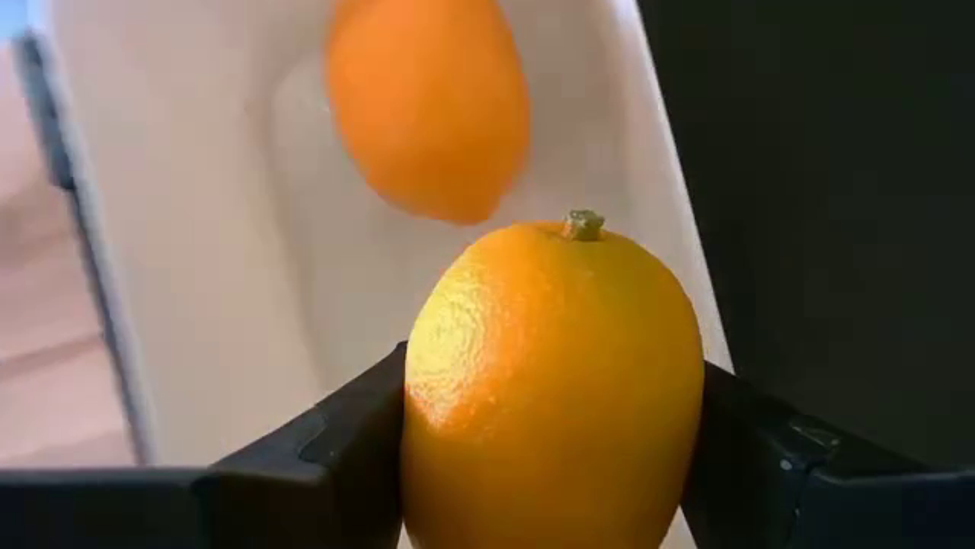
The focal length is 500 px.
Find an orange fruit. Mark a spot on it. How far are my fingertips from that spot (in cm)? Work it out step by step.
Where the fingertips would meet: pixel (537, 365), depth ≈ 11.0 cm
Orange fruit: pixel (556, 363), depth ≈ 7.0 cm
Ahead = object depth - fingertip depth = 7.0 - 11.0 = -4.0 cm
Right of the fingertips ≈ -0.1 cm
Down from the fingertips ≈ -0.7 cm
Total distance = √(ahead² + right² + down²) = √((-4.0)² + (-0.1)² + (-0.7)²) = 4.1 cm
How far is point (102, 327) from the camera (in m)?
0.219
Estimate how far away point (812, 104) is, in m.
0.170
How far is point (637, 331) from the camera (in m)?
0.074
